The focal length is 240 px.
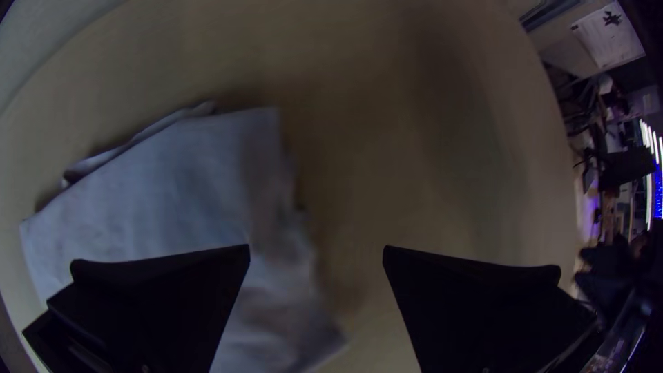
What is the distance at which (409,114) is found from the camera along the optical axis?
22.0 centimetres

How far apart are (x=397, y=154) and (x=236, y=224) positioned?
15.4cm

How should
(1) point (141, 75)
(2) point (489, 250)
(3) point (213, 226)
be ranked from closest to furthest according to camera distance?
(3) point (213, 226) → (1) point (141, 75) → (2) point (489, 250)

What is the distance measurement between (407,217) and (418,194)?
0.086 ft

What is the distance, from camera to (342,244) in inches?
7.86

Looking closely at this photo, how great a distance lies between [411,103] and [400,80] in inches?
1.08

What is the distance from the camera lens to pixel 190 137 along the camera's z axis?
159 millimetres

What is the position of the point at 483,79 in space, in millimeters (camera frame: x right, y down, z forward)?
(237, -156, 250)

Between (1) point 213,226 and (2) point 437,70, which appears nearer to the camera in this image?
(1) point 213,226

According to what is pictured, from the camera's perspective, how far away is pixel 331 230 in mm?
199

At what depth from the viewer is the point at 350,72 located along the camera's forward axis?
0.700 feet

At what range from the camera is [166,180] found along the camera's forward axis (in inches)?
6.23

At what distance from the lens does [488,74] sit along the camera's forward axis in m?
0.25

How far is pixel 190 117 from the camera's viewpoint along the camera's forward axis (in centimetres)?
18.4

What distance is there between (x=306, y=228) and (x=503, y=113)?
1.037 feet

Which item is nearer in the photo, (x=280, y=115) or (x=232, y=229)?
(x=232, y=229)

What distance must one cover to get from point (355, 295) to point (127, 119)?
278 mm

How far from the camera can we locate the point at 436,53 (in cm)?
23.7

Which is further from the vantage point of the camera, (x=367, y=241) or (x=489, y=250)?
(x=489, y=250)

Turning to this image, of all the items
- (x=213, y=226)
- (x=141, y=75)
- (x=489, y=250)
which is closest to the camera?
(x=213, y=226)

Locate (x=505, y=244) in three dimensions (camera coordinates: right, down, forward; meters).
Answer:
(0.247, 0.072, 0.235)

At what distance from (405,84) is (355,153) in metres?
0.10

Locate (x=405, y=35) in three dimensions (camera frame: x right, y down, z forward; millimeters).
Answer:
(107, -186, 231)
